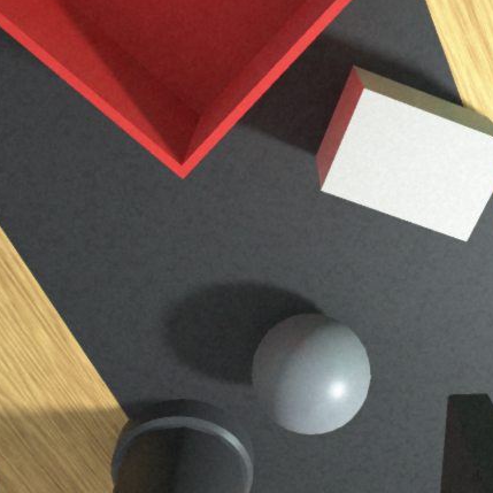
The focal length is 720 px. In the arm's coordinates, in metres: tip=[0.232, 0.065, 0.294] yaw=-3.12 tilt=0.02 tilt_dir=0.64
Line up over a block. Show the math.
Block: at (411, 154)
Going straight down, the gripper lands at: (261, 80)
Gap right in the image ~ 0.071 m
Gap up in the image ~ -0.026 m
Image right, in the arm's axes = (cos(yaw), sin(yaw)) = (cos(-3.12), sin(-3.12)) = (-1.000, -0.022)
Image up, in the arm's axes = (-sin(yaw), cos(yaw)) = (0.022, -1.000)
Move = gap right * image right + gap up * image up = 0.071 * (-1.000, -0.022) + (-0.026) * (0.022, -1.000) = (-0.072, 0.024) m
Goal = tip + move = (0.232, 0.065) + (-0.072, 0.024) = (0.160, 0.089) m
Distance to move = sqrt((-0.072)**2 + 0.024**2) = 0.076 m
Already lined up (within 0.02 m)? 0.076 >= 0.02, so no
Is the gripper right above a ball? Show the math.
Ball: at (310, 374)
Going straight down, the gripper lands at: (261, 80)
Gap right in the image ~ 0.023 m
Gap up in the image ~ -0.141 m
Image right, in the arm's axes = (cos(yaw), sin(yaw)) = (cos(-3.12), sin(-3.12)) = (-1.000, -0.022)
Image up, in the arm's axes = (-sin(yaw), cos(yaw)) = (0.022, -1.000)
Move = gap right * image right + gap up * image up = 0.023 * (-1.000, -0.022) + (-0.141) * (0.022, -1.000) = (-0.026, 0.140) m
Goal = tip + move = (0.232, 0.065) + (-0.026, 0.140) = (0.206, 0.205) m
Distance to move = sqrt((-0.026)**2 + 0.140**2) = 0.142 m
Lined up (within 0.02 m)? 0.142 >= 0.02, so no
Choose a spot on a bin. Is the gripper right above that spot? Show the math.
Bin: at (164, 21)
Going straight down, the gripper lands at: (261, 80)
Gap right in the image ~ -0.046 m
Gap up in the image ~ 0.032 m
Image right, in the arm's axes = (cos(yaw), sin(yaw)) = (cos(-3.12), sin(-3.12)) = (-1.000, -0.022)
Image up, in the arm's axes = (-sin(yaw), cos(yaw)) = (0.022, -1.000)
Move = gap right * image right + gap up * image up = -0.046 * (-1.000, -0.022) + 0.032 * (0.022, -1.000) = (0.047, -0.031) m
Goal = tip + move = (0.232, 0.065) + (0.047, -0.031) = (0.279, 0.034) m
Distance to move = sqrt(0.047**2 + (-0.031)**2) = 0.056 m
Lined up (within 0.02 m)? 0.056 >= 0.02, so no
